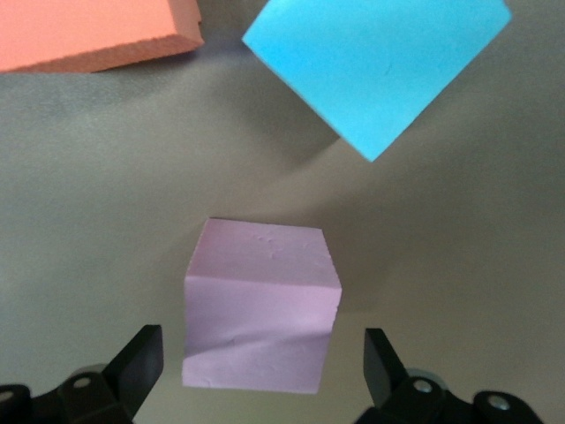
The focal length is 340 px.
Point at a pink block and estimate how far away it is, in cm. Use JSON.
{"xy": [263, 287], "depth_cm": 13.7}
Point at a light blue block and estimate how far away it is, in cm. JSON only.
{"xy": [367, 62], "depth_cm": 10.7}
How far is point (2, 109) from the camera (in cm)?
16.4
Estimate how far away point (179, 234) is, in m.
0.191
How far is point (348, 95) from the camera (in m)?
0.111
